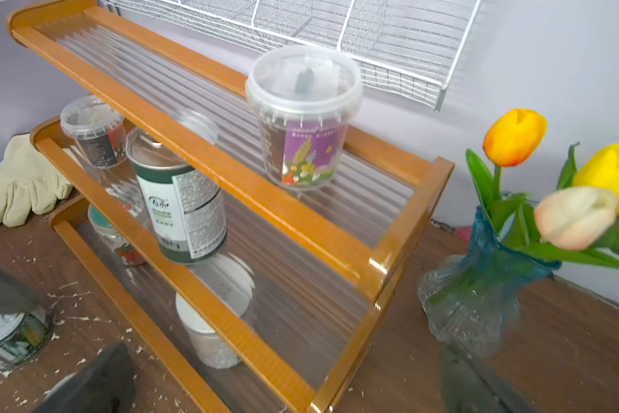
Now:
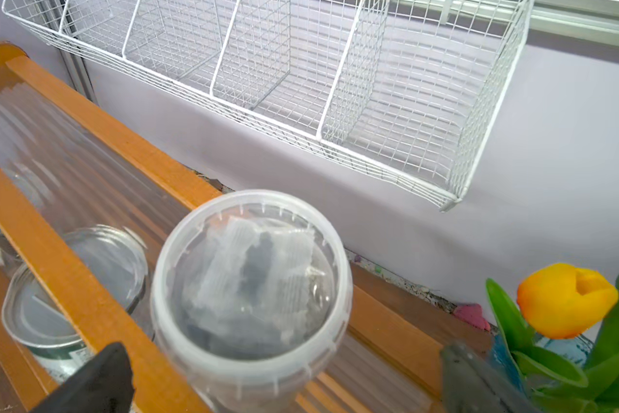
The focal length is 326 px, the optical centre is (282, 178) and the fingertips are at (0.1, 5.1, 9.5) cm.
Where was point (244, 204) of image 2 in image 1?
[294, 55]
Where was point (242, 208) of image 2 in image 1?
[293, 58]
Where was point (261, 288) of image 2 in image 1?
[308, 91]
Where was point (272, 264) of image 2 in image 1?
[314, 82]
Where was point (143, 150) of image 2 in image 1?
[205, 62]
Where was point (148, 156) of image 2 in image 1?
[210, 66]
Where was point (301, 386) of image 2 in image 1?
[334, 133]
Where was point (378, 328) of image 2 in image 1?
[380, 150]
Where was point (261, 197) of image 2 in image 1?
[305, 50]
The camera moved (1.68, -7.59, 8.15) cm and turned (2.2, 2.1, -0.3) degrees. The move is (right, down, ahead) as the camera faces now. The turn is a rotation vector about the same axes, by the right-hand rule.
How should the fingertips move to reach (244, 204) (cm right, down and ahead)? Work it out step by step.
Same point in image 1: (294, 55)
Lens distortion: small, but non-square pixels can throw off triangulation
Depth ≈ 13.0 cm
Right of the camera = (x - centre x) × depth / focal length = (244 - 282) × 13.0 / 326 = -1.5 cm
Down from the camera = (y - centre y) × depth / focal length = (204 - 178) × 13.0 / 326 = 1.0 cm
Offset = (right, down, depth) - fingertips = (-1.5, 1.0, 13.0) - (0.1, 5.1, 9.5) = (-1.6, -4.1, 3.5) cm
Is that point where the fingertips would close? no
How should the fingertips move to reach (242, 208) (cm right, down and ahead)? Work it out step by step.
Same point in image 1: (293, 58)
Lens distortion: small, but non-square pixels can throw off triangulation
Depth ≈ 12.9 cm
Right of the camera = (x - centre x) × depth / focal length = (242 - 282) × 12.9 / 326 = -1.6 cm
Down from the camera = (y - centre y) × depth / focal length = (208 - 178) × 12.9 / 326 = 1.2 cm
Offset = (right, down, depth) - fingertips = (-1.6, 1.2, 12.9) - (0.1, 5.1, 9.5) = (-1.7, -3.9, 3.4) cm
Is that point where the fingertips would close? no
